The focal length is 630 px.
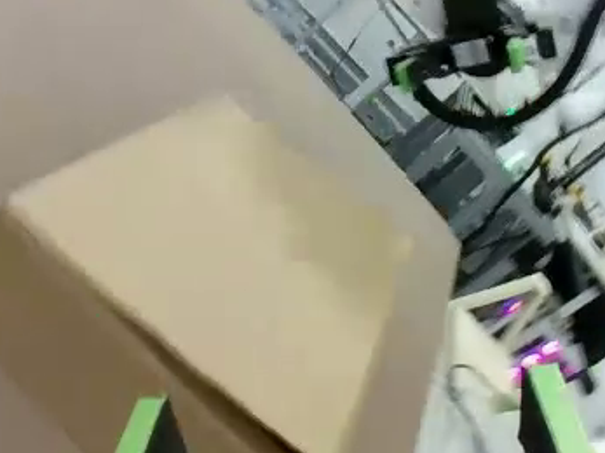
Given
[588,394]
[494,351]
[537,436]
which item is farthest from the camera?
[494,351]

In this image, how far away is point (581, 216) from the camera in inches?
100.74

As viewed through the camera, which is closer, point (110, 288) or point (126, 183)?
point (110, 288)

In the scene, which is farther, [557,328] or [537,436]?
[557,328]

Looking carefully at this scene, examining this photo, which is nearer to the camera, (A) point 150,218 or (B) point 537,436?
(B) point 537,436

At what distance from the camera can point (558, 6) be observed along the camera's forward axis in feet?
2.033

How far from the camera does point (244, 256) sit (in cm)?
33.9

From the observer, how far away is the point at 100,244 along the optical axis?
27.2 cm

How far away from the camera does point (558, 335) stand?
261.7 centimetres

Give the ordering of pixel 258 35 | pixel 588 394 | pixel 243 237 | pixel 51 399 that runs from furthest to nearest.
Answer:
pixel 258 35
pixel 588 394
pixel 243 237
pixel 51 399

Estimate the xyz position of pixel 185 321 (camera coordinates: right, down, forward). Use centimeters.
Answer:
(-5.2, 4.2, 27.7)

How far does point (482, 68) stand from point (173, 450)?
495 millimetres

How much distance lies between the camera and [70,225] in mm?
266

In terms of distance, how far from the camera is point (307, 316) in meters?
0.343

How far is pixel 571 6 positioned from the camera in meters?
0.610

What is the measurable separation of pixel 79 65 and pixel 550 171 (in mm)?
2501

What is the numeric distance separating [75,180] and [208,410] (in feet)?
0.403

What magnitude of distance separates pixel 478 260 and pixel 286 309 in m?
2.428

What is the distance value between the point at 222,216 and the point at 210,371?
0.356 feet

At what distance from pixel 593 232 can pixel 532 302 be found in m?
1.297

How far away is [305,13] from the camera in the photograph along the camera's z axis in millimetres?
3696

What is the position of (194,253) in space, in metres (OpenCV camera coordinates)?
(-0.054, 0.013, 0.313)

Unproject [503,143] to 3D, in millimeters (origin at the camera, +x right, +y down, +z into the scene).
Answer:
(798, -330, 2425)
